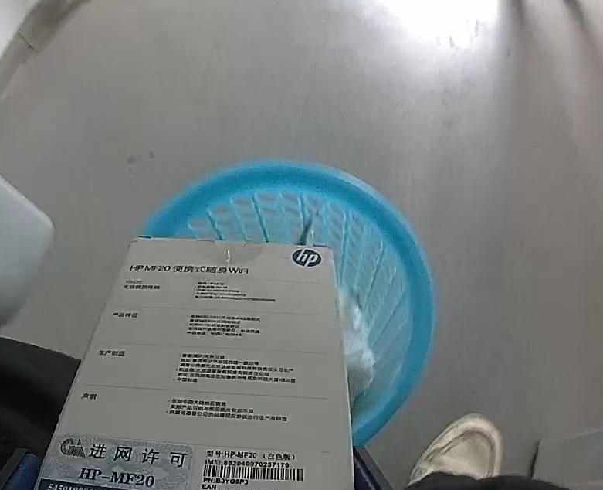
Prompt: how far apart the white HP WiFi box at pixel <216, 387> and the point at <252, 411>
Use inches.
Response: 0.4 inches.

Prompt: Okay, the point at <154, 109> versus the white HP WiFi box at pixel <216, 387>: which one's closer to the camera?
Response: The white HP WiFi box at pixel <216, 387>.

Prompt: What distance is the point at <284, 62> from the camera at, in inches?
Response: 31.4 inches.

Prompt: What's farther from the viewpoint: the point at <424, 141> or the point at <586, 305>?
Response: The point at <424, 141>.

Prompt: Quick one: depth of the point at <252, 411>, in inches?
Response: 4.2 inches.

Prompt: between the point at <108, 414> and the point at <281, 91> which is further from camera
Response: The point at <281, 91>.

